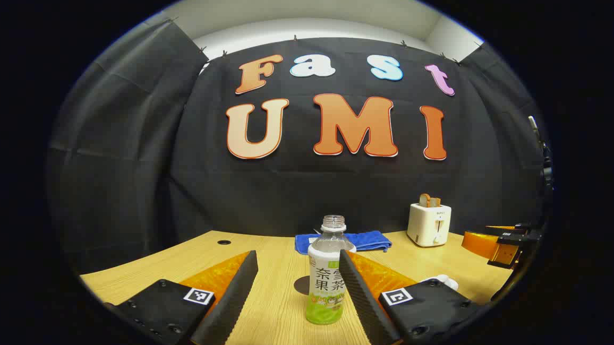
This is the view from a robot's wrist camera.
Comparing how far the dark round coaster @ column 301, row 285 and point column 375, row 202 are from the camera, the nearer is the dark round coaster @ column 301, row 285.
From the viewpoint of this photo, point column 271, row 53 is 59.8cm away.
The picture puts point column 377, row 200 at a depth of 50.6cm.
